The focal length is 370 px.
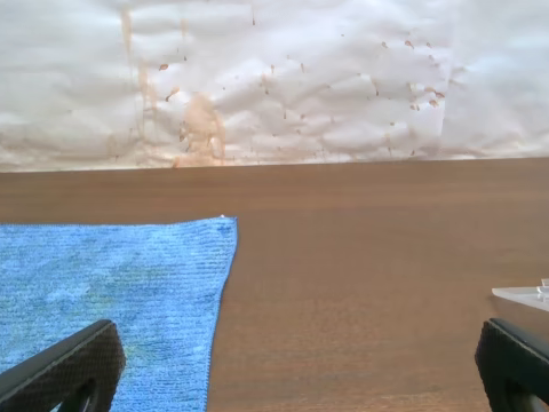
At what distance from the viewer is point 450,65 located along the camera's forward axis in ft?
1.82

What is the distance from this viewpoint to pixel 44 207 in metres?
0.52

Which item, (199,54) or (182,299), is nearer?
(182,299)

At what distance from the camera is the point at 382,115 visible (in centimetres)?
58.9

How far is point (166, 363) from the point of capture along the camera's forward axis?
28.9cm

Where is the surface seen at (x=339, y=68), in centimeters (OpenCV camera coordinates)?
(9.8, -20.8, 55.7)

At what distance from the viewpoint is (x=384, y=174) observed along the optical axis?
575mm

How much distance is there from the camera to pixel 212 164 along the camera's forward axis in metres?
0.63

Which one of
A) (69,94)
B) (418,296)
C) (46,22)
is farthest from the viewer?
(69,94)

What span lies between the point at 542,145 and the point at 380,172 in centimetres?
29.7

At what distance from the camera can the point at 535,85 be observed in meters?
0.57

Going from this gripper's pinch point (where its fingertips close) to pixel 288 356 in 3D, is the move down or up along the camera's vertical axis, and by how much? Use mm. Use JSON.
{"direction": "down", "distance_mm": 83}

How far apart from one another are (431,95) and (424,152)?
9.5 centimetres

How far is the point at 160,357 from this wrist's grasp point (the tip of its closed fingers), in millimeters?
233

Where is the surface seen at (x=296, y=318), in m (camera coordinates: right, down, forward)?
(0.020, 0.100, 0.327)

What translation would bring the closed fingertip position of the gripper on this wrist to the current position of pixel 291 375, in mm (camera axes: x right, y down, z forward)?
(8, 92, 181)

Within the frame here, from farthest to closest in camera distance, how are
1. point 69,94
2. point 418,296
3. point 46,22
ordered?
point 69,94
point 46,22
point 418,296

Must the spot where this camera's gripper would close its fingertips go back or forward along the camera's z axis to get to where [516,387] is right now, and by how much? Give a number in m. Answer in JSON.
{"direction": "back", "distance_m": 0.023}

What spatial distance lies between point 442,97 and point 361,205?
9.47 inches

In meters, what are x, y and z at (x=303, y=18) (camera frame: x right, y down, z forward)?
(0.042, -0.267, 0.528)

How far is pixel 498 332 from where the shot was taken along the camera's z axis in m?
0.08

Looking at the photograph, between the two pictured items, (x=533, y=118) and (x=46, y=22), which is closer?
(x=46, y=22)

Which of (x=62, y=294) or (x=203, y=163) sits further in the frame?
(x=203, y=163)

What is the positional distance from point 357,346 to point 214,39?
45.6 centimetres

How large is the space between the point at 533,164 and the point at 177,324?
60.1 centimetres

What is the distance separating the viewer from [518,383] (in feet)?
0.24
